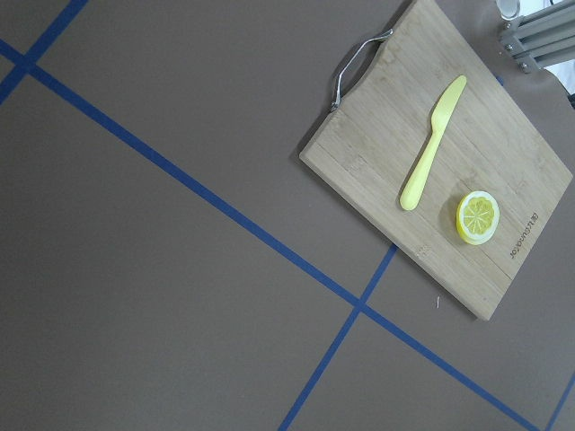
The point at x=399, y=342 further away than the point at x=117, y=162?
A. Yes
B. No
A

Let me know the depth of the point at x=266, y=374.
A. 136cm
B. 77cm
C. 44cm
C

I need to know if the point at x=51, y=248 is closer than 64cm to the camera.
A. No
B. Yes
B

